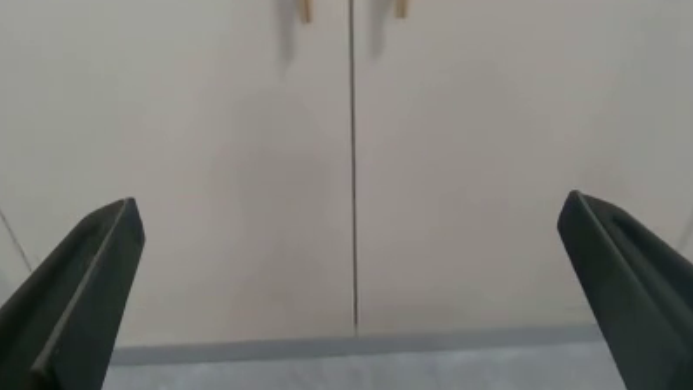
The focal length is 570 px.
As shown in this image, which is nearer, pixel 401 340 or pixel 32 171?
pixel 32 171

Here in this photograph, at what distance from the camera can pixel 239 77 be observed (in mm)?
519

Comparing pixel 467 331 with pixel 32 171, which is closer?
pixel 32 171

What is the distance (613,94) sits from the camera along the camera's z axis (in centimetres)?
56.3

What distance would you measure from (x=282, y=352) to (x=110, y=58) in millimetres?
508

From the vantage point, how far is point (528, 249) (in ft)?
2.247

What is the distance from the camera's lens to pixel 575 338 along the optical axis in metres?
0.840

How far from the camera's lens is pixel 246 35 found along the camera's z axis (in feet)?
1.627

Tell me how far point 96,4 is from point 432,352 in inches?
24.97

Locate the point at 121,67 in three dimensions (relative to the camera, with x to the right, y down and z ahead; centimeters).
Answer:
(-20.1, -11.4, 50.5)

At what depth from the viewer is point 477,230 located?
2.156ft

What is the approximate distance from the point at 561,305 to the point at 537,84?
0.350 meters

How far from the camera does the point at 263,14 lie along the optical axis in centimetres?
48.6

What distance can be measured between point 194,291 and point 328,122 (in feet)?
0.945

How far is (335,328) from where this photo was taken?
0.747 metres

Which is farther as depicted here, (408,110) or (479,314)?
(479,314)

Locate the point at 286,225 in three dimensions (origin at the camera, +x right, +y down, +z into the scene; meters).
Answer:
(-0.067, 0.034, 0.631)

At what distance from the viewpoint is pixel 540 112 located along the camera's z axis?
0.567 metres

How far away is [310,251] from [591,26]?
35.9 cm

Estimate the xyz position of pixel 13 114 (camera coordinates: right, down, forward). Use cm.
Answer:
(-31.7, -7.7, 52.7)

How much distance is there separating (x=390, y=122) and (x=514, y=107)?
0.390 feet
